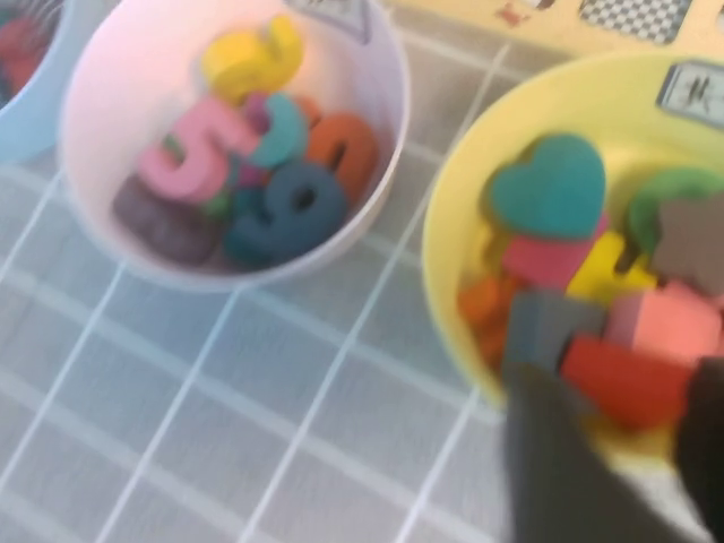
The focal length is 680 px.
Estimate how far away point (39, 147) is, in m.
0.297
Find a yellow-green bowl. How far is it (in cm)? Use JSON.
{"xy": [602, 98], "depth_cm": 21.5}
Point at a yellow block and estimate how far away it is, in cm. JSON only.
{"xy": [242, 62], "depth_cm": 24.9}
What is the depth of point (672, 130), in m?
0.221
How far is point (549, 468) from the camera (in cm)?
7.9
